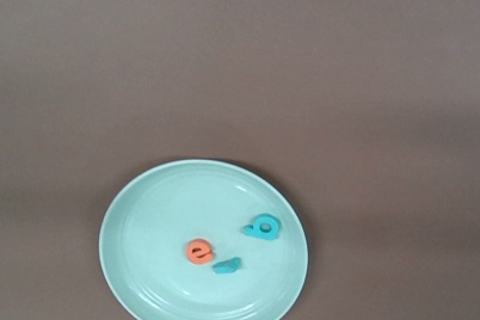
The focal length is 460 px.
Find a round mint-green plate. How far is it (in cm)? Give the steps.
Pixel: (180, 202)
Edges: (99, 251), (307, 251)
Size in pixels = 307 - 99 = 208 px
Physical size ≈ 19.7 cm
Depth = focal length * physical size / size in pixels = 460 * 19.7 / 208 = 43.6 cm
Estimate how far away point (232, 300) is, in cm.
48.3
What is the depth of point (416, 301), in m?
0.489
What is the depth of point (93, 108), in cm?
41.2
